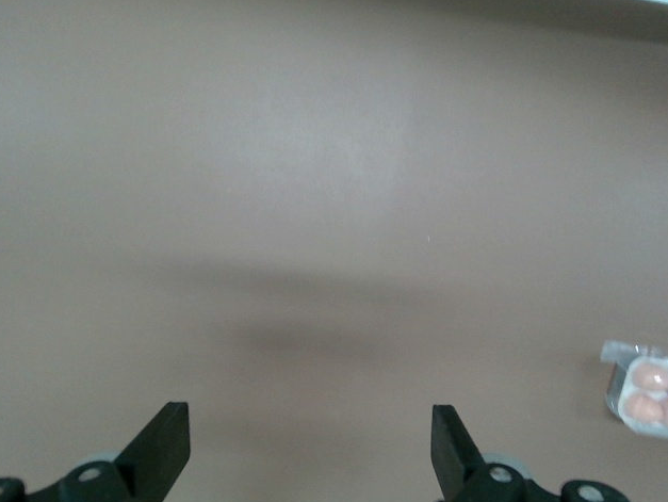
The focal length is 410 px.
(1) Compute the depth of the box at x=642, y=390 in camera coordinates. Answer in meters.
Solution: 0.559
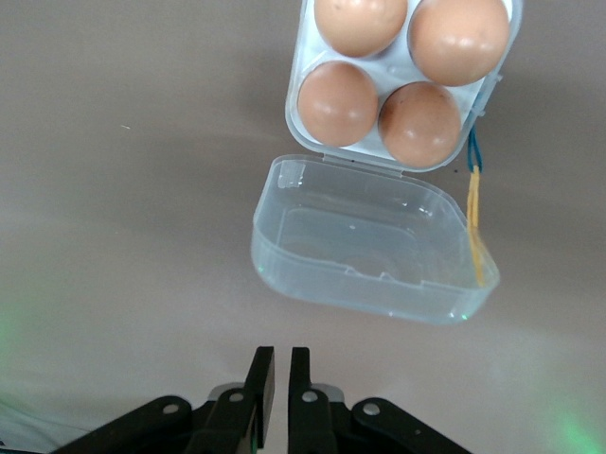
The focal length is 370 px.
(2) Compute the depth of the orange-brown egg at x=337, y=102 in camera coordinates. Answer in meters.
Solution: 0.184
